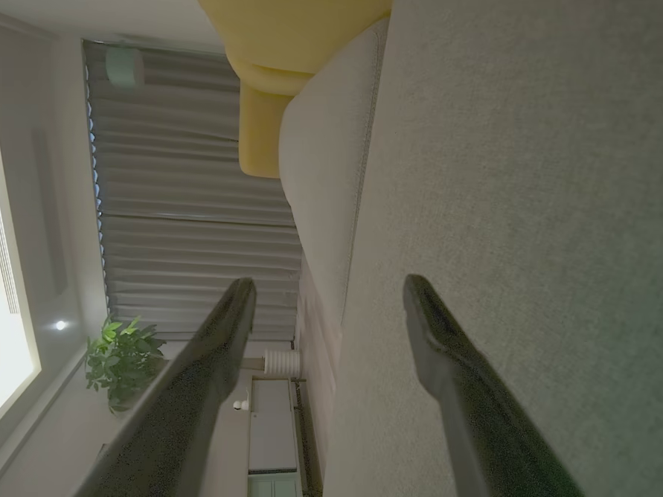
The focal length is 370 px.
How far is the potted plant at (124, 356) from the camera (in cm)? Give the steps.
Real size: about 66.1 cm
Edges: (101, 389), (146, 325)
Apparent size = sqrt((146 - 101)^2 + (389 - 325)^2) = 78 px
Distance = focal length * real size / apparent size = 370 * 66.1 / 78 = 313.6 cm
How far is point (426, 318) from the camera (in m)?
0.088
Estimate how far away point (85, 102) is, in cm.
315.5
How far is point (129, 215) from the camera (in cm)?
361.5
